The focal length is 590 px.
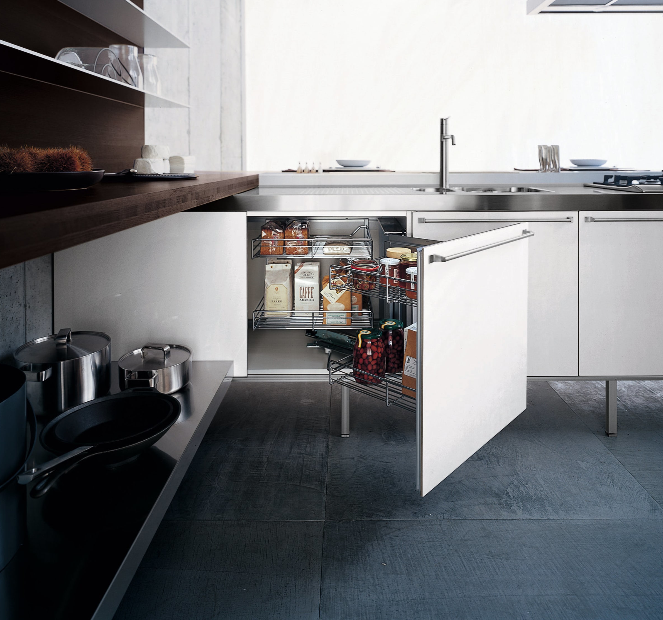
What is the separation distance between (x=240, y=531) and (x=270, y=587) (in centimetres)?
26

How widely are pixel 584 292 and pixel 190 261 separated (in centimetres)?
148

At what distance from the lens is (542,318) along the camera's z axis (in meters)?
2.25

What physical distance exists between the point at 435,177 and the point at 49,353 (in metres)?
2.74

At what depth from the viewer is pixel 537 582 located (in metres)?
1.45

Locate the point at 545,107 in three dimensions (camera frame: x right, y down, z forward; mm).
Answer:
(2158, -2042, 5944)

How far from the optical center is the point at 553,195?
7.21ft

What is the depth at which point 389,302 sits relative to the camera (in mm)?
2003

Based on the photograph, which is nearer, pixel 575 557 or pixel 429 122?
pixel 575 557

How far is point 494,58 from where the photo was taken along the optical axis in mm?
5937

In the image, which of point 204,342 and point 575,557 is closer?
point 575,557

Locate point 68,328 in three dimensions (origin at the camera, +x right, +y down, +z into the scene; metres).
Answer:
(-0.88, 0.06, 2.01)

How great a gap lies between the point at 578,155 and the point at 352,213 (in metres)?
4.65

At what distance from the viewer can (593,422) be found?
2.42 m

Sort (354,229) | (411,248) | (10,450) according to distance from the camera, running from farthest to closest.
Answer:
(354,229) → (411,248) → (10,450)

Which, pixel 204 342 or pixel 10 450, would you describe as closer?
pixel 10 450

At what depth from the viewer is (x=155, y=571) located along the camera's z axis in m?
1.53

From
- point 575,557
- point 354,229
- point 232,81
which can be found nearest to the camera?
point 575,557

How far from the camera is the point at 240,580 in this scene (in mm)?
1485

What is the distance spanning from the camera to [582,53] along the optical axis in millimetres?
5854

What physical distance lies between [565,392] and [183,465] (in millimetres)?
1988

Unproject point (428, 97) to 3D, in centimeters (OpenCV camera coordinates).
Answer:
(99, -215, 598)

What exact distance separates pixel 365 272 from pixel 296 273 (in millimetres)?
628
